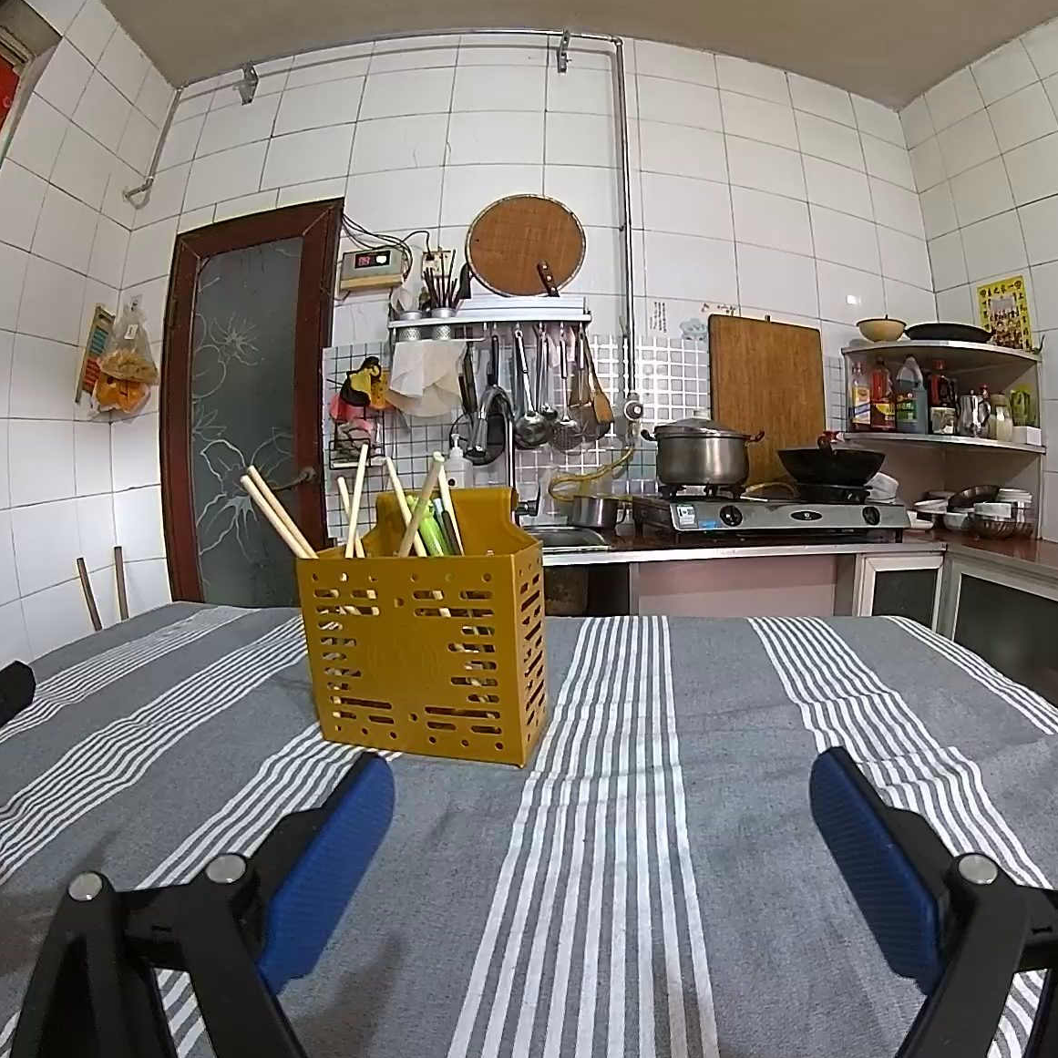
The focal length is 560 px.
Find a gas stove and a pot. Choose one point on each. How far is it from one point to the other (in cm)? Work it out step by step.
Gas stove: at (751, 520), depth ≈ 127.4 cm
Pot: at (695, 450), depth ≈ 134.5 cm
Gap in the image plane ≈ 21.8 cm
Depth gap = 134.5 - 127.4 = 7.1 cm
Straight-line distance = √(gap in the image plane² + depth gap²) = √(21.8² + 7.1²) = 22.9 cm
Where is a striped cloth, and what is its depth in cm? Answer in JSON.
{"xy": [609, 956], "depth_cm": 18.1}
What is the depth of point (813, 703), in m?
0.390
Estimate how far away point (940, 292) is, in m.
1.749
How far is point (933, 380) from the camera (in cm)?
160.1
